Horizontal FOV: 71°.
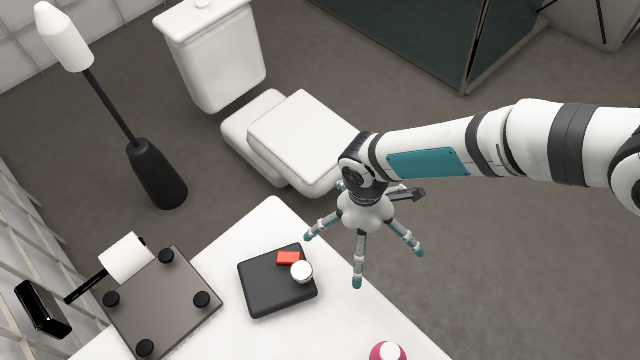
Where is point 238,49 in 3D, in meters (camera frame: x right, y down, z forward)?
(-0.379, -0.607, 2.081)

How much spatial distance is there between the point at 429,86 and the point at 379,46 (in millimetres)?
430

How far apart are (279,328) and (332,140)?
3.578 feet

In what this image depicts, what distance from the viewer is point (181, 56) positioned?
192.2 centimetres

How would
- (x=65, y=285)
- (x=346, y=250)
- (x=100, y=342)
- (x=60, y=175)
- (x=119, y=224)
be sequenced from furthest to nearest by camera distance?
(x=60, y=175), (x=119, y=224), (x=346, y=250), (x=65, y=285), (x=100, y=342)

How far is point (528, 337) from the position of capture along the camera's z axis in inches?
68.12

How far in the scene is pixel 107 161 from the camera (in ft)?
7.73

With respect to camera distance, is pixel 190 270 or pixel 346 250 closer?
pixel 190 270

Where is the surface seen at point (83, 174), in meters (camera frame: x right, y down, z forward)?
(-1.227, -0.029, 2.322)

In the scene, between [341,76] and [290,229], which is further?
[341,76]

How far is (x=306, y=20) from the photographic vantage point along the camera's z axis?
286.6 cm

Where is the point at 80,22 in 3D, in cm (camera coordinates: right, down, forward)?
(-148.7, -97.8, 277.8)

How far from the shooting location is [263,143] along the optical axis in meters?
1.93

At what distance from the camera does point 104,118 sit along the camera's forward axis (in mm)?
2527

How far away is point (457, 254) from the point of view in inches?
76.17

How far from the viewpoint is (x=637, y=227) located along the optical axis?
1942mm

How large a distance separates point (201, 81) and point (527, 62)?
1790 millimetres

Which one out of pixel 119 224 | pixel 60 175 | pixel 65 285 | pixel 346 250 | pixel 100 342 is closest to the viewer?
pixel 100 342

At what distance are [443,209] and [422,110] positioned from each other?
605 millimetres

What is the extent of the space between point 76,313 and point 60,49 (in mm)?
885

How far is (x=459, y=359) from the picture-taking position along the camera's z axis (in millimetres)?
1706

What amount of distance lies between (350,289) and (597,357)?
1280 millimetres

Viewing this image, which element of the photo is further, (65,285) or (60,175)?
(60,175)
